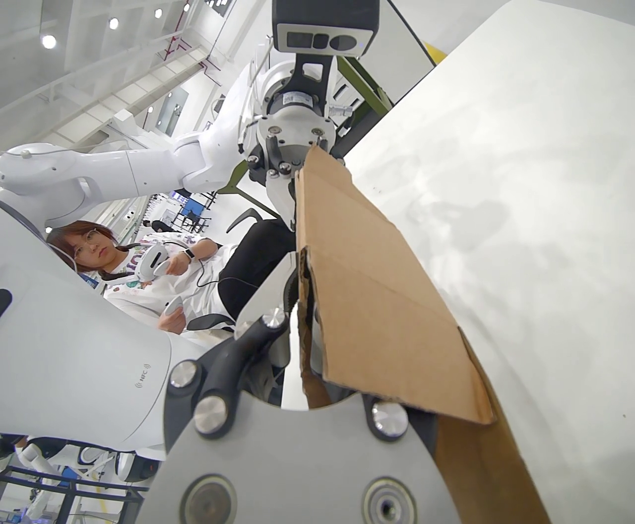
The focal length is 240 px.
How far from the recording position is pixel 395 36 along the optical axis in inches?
41.54

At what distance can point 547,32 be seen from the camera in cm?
25.6

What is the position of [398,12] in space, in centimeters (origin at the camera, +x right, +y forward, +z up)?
(39.1, 102.3, 109.7)

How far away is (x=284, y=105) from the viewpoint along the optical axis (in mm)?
223

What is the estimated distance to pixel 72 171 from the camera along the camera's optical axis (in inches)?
14.75

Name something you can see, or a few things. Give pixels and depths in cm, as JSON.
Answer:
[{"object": "carton", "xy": [377, 308], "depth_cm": 8.3}]

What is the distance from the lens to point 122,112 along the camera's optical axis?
4121 mm

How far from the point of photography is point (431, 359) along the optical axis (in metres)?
0.081

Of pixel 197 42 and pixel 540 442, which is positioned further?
pixel 197 42

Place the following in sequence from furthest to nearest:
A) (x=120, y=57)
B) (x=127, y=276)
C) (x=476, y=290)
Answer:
(x=120, y=57) > (x=127, y=276) > (x=476, y=290)

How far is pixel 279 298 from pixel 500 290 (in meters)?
0.219

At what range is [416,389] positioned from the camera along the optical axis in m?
0.068

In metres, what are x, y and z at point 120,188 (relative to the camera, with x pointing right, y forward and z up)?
(-0.363, 0.424, 0.111)

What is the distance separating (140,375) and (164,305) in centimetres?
57.6

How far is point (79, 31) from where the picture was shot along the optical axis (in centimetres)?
319.3

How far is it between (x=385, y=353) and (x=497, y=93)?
39.1cm

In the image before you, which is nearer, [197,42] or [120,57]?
[120,57]

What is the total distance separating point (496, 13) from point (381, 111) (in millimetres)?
364
